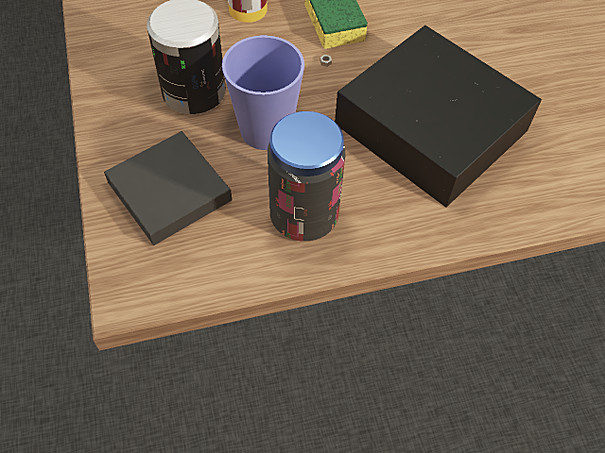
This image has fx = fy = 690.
Let me know the depth of point (561,440). Answer: Approximately 1410 millimetres
How far is the can at (187,55) from the box at (435,113)? Answer: Approximately 265 millimetres
For the can at (187,55) and the jar at (305,175), whose distance to the camera is larger? Answer: The can
Estimate the camera's range to the cup at (263,75). Answer: Approximately 748 millimetres
Camera-to-box at (435,113) range? Answer: Approximately 722 millimetres
